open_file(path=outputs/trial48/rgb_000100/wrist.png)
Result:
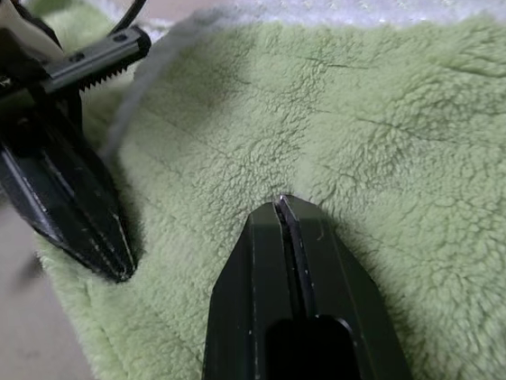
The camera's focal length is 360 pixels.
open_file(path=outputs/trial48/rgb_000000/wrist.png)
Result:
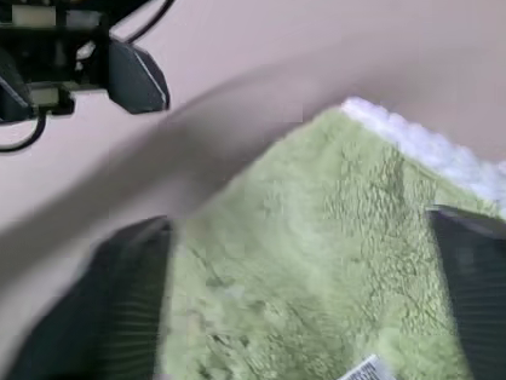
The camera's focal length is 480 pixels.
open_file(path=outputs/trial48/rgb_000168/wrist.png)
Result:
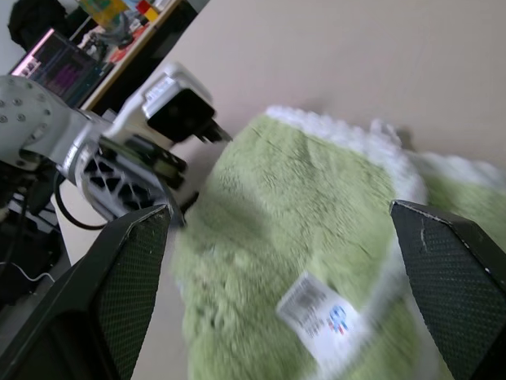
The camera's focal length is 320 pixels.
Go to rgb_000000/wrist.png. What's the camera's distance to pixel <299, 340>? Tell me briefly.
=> Maybe 0.174 m.
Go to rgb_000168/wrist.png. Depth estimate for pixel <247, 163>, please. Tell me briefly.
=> Its depth is about 0.210 m.
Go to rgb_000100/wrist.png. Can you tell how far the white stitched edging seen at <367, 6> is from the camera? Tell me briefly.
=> Estimated at 0.107 m.
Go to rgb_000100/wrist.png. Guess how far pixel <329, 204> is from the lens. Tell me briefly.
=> Depth: 0.090 m.
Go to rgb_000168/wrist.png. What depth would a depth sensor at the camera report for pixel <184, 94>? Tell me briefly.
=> Depth: 0.223 m.
